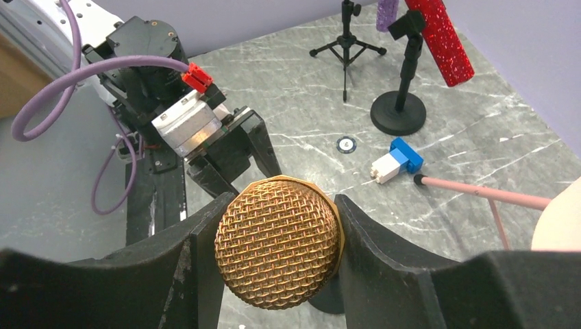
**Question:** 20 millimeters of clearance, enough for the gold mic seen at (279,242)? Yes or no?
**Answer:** no

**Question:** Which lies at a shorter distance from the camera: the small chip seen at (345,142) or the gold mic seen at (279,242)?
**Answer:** gold mic

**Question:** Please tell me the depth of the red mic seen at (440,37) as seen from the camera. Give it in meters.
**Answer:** 0.406

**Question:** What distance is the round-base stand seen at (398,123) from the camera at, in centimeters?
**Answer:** 58.8

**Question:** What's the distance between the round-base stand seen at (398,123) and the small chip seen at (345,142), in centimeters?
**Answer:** 11.0

